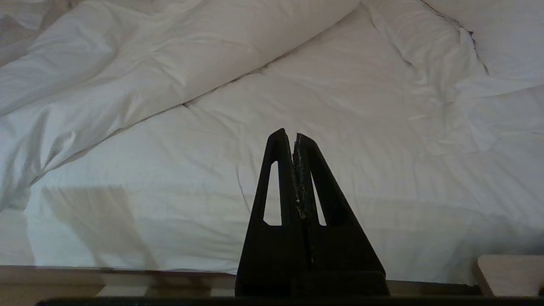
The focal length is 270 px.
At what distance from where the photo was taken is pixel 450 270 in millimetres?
428

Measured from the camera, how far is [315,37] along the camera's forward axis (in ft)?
2.436

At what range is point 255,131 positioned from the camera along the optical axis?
1.516 ft

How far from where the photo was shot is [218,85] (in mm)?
550

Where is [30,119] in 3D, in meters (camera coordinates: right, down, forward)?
(-0.352, -0.051, 0.401)

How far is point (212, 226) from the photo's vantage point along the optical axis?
0.431 m

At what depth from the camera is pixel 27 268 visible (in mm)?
466

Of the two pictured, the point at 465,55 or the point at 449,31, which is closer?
the point at 465,55

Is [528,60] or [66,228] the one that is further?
[66,228]

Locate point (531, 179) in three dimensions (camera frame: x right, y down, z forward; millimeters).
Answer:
(392, 38, 408)

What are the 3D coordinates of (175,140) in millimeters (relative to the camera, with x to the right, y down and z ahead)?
(-157, -23, 451)

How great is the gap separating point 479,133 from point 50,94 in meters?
0.683

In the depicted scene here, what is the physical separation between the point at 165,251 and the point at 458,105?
0.542 meters

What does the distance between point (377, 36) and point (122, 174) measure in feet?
2.295

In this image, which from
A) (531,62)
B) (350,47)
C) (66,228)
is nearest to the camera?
(531,62)

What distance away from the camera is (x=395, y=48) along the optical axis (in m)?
0.675

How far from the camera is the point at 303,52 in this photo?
2.218 feet

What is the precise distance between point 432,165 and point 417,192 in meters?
0.052

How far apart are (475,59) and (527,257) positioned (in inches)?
12.47

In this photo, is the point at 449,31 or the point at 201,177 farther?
the point at 449,31

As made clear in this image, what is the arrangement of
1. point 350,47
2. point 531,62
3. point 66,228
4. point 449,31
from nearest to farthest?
1. point 531,62
2. point 66,228
3. point 449,31
4. point 350,47

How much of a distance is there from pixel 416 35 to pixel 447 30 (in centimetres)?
7.0

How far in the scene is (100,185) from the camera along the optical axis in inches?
16.69
